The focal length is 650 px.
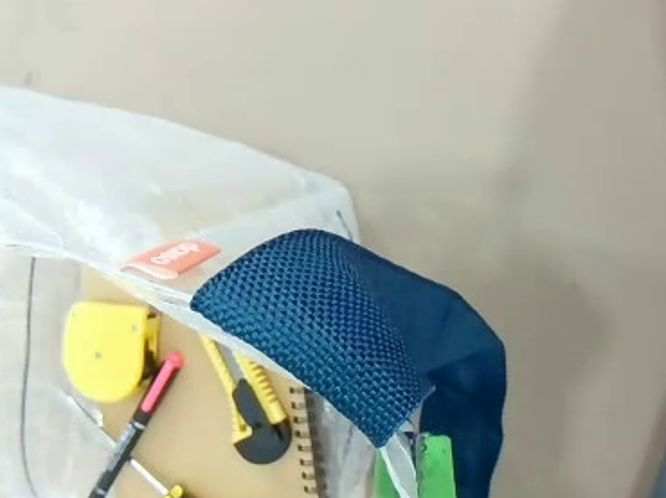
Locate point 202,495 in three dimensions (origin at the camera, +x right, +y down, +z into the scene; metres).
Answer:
(-0.078, 0.142, 0.358)

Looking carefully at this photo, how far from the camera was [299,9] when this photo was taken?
0.39 meters

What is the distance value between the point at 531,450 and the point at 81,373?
264 mm

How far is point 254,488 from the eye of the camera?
1.154 ft

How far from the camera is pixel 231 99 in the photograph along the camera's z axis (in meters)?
0.39

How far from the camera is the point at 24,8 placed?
424 mm

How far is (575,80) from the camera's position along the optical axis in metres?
0.35

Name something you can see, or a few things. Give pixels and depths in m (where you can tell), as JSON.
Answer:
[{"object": "brown notebook", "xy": [202, 470], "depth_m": 0.360}, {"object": "red-tipped pen", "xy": [130, 432], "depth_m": 0.360}, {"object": "navy handle", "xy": [357, 337]}, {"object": "yellow tape measure", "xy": [107, 351], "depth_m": 0.360}]

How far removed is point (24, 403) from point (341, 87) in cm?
27.5

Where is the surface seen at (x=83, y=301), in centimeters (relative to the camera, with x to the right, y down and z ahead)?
(-15.0, 2.9, 37.4)

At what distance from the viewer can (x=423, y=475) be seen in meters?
0.12

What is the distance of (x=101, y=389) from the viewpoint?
35.8 centimetres

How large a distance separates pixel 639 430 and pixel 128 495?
0.30 metres

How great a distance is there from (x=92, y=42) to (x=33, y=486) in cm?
29.3

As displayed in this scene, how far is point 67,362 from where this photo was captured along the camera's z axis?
1.204 feet
